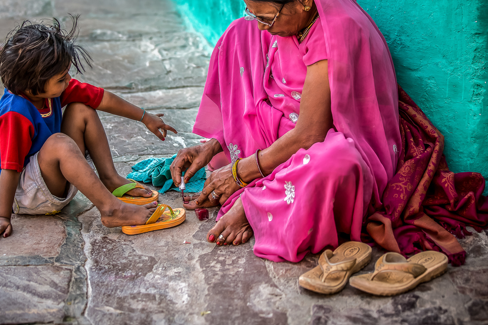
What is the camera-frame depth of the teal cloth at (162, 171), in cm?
260.0
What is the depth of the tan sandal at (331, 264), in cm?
179.2
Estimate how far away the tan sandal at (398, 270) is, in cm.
174.9
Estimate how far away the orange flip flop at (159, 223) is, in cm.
220.3
